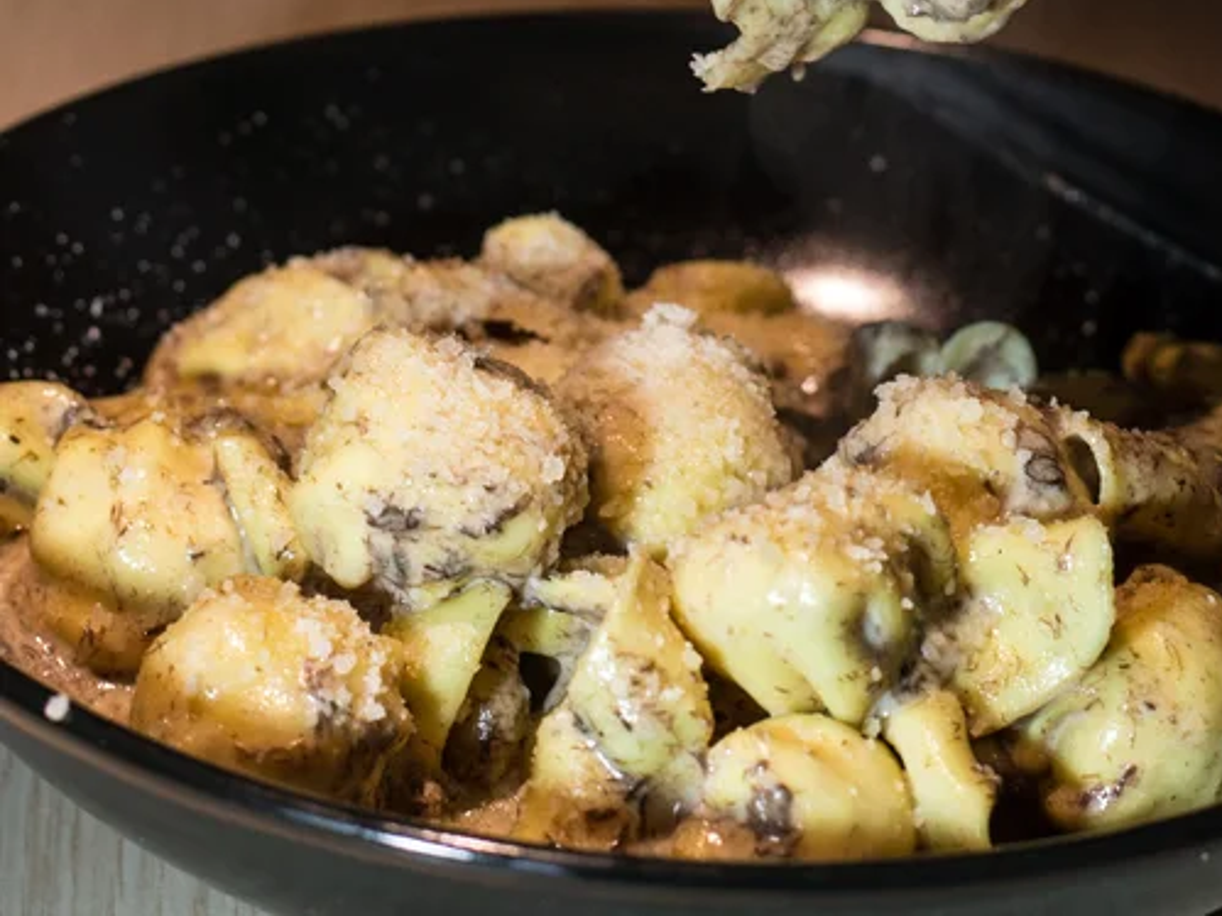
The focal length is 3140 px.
I'm curious how wide the pasta dumpling at pixel (814, 591) is. No need to be exact. Write numbers in words. Three centimetres.
